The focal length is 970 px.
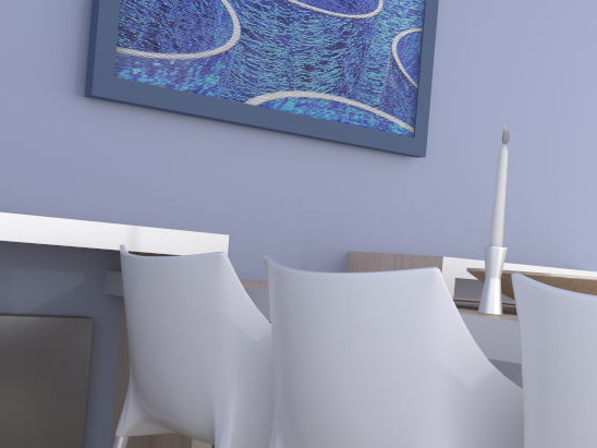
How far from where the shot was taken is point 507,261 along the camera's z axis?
12.4 feet

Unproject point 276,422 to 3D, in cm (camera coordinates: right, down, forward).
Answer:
(-4, 35, 168)

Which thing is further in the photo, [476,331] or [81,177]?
[81,177]

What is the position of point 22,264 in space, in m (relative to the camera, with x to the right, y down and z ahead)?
(-0.75, 0.11, 2.64)

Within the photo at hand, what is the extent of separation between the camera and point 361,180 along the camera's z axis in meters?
3.33

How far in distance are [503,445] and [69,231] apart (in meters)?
1.20

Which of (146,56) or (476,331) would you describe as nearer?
(476,331)

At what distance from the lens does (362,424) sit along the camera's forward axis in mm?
1436

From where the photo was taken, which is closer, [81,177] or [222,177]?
[81,177]

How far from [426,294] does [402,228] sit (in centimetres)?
210

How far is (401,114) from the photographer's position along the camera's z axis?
334 cm

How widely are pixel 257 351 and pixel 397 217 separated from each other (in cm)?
165

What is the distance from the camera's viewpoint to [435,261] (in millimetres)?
2954

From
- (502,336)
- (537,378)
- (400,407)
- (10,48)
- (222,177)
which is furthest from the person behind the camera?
(222,177)

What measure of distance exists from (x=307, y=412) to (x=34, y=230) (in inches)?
36.8

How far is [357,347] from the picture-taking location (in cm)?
142

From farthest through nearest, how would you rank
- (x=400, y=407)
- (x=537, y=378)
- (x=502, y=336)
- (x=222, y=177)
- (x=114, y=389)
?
(x=222, y=177)
(x=114, y=389)
(x=502, y=336)
(x=400, y=407)
(x=537, y=378)

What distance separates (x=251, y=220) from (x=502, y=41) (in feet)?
4.39

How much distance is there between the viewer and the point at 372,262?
3197mm

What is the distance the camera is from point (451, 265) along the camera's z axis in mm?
2948

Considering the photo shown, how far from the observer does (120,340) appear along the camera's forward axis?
2800 mm

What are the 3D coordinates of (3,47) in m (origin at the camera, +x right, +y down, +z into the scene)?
(-0.78, -0.46, 2.61)

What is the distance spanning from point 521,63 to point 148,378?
2.36 metres
